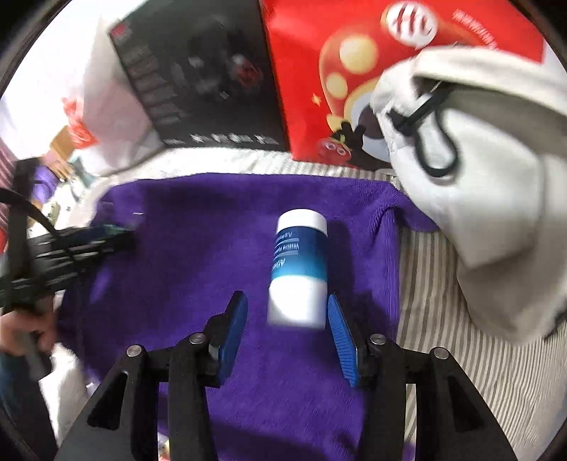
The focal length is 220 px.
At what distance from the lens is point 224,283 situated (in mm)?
164

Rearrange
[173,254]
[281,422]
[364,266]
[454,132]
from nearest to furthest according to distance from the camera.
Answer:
[454,132] < [281,422] < [364,266] < [173,254]

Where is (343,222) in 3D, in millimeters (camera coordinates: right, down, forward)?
(43, -14, 164)

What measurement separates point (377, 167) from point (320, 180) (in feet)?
0.227

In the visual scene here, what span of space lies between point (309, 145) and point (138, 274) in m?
0.213

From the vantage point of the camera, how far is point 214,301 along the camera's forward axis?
0.158 meters

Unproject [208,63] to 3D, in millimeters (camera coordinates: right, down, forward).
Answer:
(-77, -173, 148)

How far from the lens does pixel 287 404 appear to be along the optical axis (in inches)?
4.52

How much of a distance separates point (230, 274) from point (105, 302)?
0.527ft

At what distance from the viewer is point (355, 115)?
14.3cm

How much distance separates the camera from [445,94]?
59 millimetres

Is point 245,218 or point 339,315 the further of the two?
point 245,218

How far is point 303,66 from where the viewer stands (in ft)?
0.409

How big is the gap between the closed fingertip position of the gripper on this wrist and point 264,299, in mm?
31

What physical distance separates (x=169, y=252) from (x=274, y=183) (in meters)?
0.119

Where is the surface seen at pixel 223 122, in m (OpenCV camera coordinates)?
(-0.075, -0.138, 0.218)

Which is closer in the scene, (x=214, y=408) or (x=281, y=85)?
(x=214, y=408)

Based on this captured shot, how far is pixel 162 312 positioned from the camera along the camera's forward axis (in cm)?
15.9

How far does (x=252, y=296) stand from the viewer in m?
0.156

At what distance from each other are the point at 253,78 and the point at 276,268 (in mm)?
172

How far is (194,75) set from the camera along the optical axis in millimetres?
163

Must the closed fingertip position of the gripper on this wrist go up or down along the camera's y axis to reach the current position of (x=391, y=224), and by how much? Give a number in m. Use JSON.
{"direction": "up", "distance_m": 0.048}

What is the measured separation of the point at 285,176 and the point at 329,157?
2.37 inches

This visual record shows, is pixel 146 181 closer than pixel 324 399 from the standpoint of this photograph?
No

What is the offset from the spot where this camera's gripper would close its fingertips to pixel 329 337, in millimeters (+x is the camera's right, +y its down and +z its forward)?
(27, 27, 4)

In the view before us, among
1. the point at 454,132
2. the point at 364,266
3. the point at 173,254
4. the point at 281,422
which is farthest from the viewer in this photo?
the point at 173,254

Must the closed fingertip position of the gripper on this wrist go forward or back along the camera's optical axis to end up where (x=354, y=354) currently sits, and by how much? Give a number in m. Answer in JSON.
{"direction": "back", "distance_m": 0.059}
